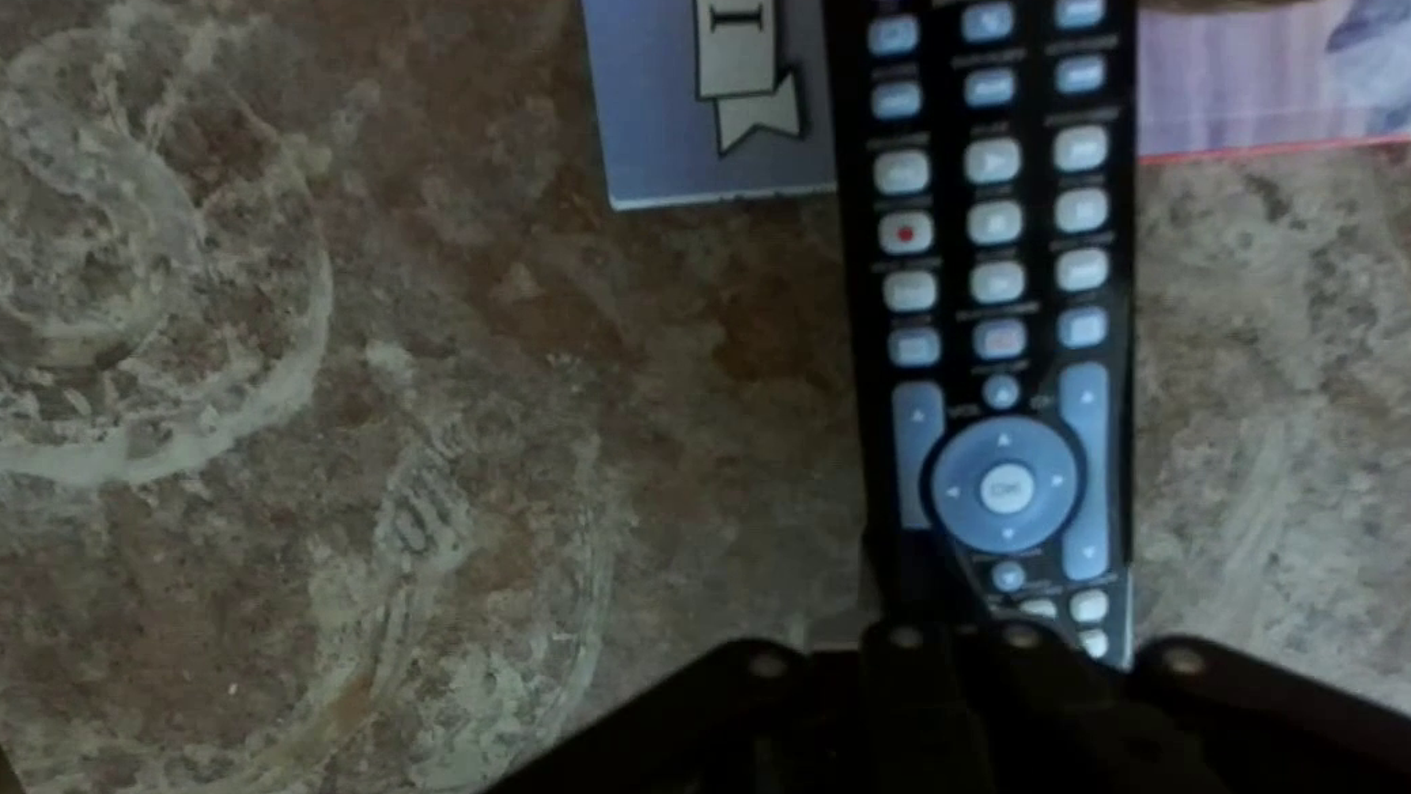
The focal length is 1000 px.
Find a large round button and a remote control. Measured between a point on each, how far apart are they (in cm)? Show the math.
Large round button: at (1002, 487), depth: about 15.8 cm
Remote control: at (983, 61), depth: about 14.1 cm
Offset in the image plane: about 6.1 cm
Depth offset = 15.8 - 14.1 = 1.7 cm
Straight-line distance = sqrt(offset in the image plane^2 + depth offset^2) = sqrt(6.1^2 + 1.7^2) = 6.3 cm
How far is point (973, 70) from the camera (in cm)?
14.1
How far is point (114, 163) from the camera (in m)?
0.20
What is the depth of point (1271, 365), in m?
0.19
